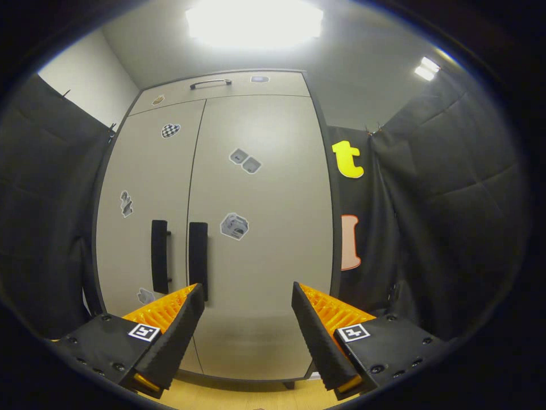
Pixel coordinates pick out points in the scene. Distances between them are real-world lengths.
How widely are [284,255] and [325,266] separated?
7.7cm

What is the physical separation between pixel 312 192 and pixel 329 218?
0.060 metres

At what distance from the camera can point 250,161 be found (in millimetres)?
326

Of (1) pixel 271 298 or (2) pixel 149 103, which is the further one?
(2) pixel 149 103

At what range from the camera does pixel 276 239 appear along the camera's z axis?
0.976 feet

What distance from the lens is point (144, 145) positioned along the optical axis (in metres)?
0.334

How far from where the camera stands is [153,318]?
2.78 inches

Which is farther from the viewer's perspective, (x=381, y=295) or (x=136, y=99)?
(x=381, y=295)

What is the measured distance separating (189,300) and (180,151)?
334mm

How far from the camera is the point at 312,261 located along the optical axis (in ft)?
0.956

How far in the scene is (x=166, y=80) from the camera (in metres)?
0.378

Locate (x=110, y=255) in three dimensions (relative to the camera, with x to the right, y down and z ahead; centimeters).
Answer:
(-36.8, 13.3, 27.7)

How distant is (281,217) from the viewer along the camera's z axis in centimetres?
30.6

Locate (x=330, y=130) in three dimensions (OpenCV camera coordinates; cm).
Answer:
(42.6, -59.5, 116.2)

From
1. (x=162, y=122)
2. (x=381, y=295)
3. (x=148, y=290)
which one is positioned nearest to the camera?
(x=148, y=290)

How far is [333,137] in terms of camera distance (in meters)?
1.145

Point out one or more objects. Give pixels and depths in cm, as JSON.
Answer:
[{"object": "grey double-door shoe cabinet", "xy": [226, 228], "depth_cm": 30.0}, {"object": "small handle", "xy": [210, 83], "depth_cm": 38.3}]

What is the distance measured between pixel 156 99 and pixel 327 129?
481mm
